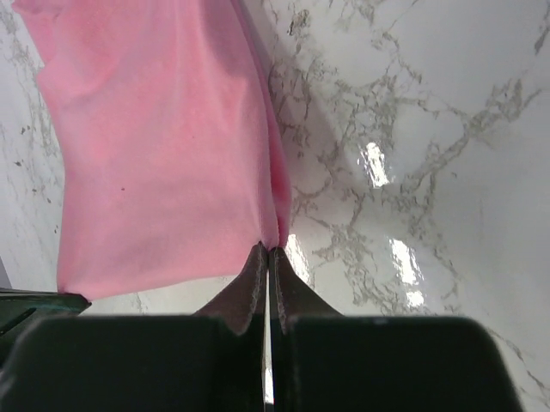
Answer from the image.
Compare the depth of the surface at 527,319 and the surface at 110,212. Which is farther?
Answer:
surface at 110,212
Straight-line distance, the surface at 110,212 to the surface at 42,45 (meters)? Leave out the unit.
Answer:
0.172
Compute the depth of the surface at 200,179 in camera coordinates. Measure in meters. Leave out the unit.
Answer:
0.212
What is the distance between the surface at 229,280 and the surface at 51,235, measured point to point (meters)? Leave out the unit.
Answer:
0.333
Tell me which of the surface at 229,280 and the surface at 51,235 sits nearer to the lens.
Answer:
surface at 229,280
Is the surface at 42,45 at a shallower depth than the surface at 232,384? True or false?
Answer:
false
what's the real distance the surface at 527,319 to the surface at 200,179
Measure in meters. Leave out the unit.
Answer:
0.179
